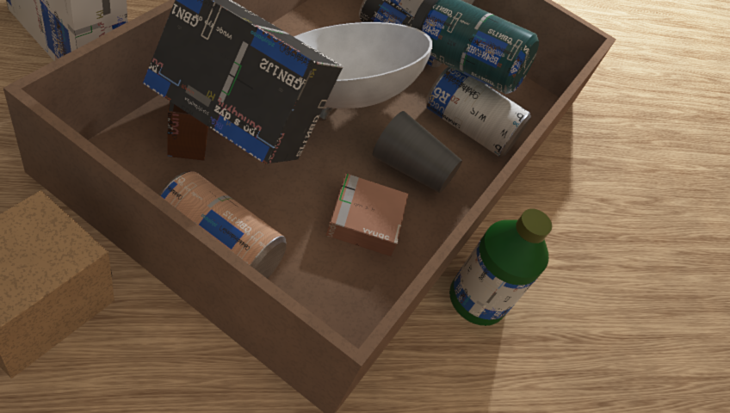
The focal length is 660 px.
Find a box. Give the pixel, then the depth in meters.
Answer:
[368,215], 0.719 meters

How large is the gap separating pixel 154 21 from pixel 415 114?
13.51 inches

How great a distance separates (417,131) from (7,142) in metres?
0.442

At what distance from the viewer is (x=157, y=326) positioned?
61.9cm

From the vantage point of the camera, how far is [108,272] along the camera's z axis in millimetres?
579

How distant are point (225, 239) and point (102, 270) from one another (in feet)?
0.358

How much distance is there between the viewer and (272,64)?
0.591 m

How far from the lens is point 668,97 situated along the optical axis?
1033 millimetres

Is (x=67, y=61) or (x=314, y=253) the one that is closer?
(x=67, y=61)

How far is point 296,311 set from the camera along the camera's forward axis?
0.528m

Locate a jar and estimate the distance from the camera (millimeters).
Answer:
(477, 42), 777 millimeters

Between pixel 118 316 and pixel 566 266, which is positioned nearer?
pixel 118 316

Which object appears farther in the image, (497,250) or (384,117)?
(384,117)

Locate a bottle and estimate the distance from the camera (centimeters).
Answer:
[501,268], 62.6 centimeters

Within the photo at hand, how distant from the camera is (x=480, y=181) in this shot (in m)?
0.825

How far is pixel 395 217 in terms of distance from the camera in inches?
28.59

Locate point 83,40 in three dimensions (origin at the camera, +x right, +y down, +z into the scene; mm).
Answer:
(-301, -178, 708)

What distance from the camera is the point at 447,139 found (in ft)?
2.807

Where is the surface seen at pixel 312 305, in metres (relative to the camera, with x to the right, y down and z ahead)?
(-0.052, 0.099, 0.668)

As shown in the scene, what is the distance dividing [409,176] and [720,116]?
56.2 cm

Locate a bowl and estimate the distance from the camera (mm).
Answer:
(370,58), 841 mm
